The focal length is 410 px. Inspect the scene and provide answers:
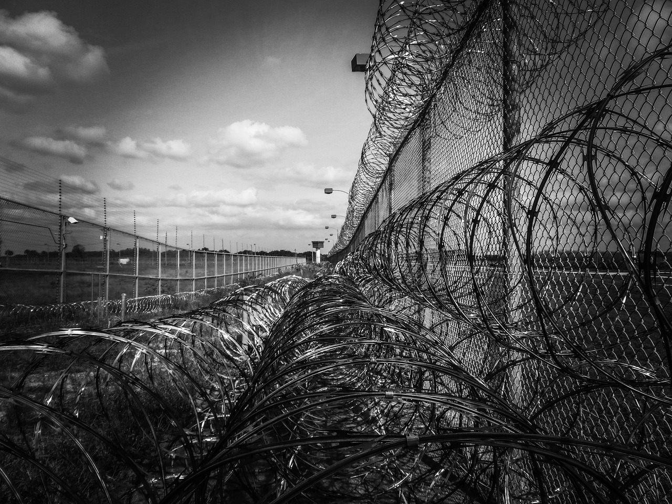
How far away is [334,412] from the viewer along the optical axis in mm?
4332

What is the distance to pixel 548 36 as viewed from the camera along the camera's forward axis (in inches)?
100

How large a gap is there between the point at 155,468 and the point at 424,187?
14.7ft

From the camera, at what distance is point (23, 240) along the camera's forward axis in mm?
9594

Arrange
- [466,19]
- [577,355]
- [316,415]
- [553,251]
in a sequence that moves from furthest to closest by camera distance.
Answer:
[316,415] > [466,19] > [553,251] > [577,355]

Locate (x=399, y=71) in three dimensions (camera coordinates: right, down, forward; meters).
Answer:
(0.61, -1.73, 3.91)

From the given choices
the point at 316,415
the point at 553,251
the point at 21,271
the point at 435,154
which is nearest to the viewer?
the point at 553,251

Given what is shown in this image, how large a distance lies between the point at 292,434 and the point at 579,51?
2850mm

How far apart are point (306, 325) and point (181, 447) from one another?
2.10 meters

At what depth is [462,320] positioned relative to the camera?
8.23ft

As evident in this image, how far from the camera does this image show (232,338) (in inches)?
116

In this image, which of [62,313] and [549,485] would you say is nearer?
[549,485]

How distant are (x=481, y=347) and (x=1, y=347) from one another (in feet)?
12.1

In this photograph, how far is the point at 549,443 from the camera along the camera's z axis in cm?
103

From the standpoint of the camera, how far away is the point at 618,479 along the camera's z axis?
7.12 feet

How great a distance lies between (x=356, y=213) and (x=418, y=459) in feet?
44.6

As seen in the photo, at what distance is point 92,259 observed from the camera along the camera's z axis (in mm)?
12438

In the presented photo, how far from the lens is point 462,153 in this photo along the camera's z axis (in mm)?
4332

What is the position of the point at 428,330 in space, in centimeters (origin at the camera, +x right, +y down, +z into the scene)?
(57, 49, 253)

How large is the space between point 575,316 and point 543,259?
0.72 metres

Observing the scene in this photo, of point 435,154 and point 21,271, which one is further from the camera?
point 21,271

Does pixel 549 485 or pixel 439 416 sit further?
pixel 549 485

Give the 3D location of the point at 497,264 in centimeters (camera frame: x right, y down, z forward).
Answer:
(126, 10, 320)
